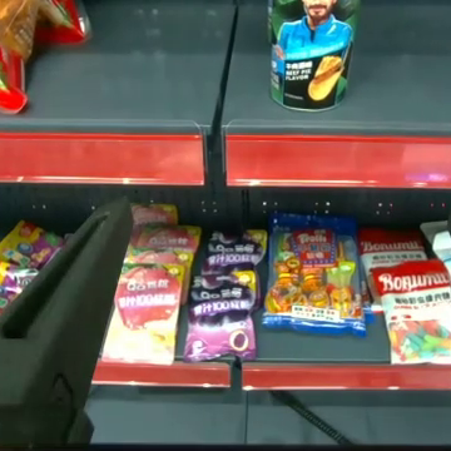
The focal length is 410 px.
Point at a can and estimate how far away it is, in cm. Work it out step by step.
Location: (311, 24)
Edges: (272, 55), (351, 55)
Apparent size = 351 - 272 = 79 px
Physical size ~ 6.0 cm
Distance = focal length * physical size / apparent size = 410 * 6.0 / 79 = 31.1 cm
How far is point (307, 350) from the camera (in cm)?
61.4
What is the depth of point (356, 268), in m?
0.683
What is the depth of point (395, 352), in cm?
61.4
